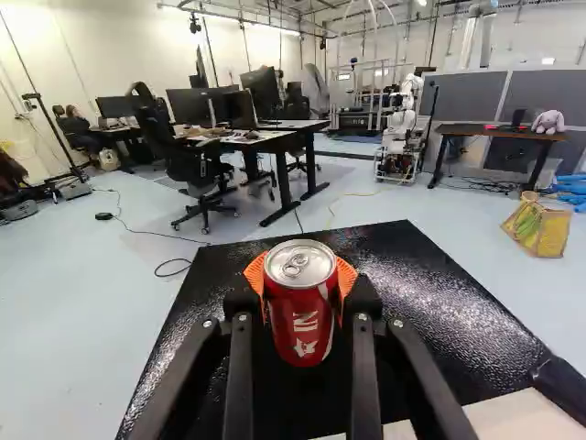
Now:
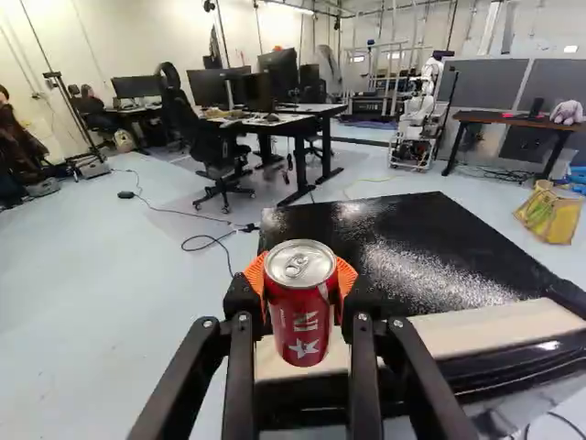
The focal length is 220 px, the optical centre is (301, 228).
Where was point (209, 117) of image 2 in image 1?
[189, 136]
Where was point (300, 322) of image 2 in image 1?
moved
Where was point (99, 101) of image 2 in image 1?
[84, 121]
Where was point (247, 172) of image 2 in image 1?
[231, 189]
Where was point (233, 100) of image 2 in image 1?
[216, 118]
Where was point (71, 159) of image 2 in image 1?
[51, 180]
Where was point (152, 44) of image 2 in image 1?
[139, 65]
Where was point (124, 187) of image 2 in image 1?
[102, 208]
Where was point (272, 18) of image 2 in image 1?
[259, 39]
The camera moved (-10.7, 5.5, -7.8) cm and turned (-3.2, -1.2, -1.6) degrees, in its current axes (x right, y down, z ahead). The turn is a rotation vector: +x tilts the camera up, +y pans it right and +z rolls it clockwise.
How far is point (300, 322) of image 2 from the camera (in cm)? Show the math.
Same point in image 1: it moved, so can't triangulate
Depth ≈ 16.2 cm
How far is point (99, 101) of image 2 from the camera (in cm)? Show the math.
Same point in image 1: (84, 121)
Lens distortion: too large to triangulate
Depth ≈ 419.6 cm
